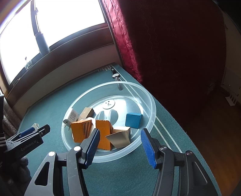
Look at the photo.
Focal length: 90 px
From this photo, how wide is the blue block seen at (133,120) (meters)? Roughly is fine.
Maybe 0.03 m.
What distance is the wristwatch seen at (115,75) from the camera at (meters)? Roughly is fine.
About 0.37 m.
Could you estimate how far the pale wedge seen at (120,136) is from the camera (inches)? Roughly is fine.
Roughly 6 in from the viewpoint.
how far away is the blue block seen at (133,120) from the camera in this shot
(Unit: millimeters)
190 mm, roughly.
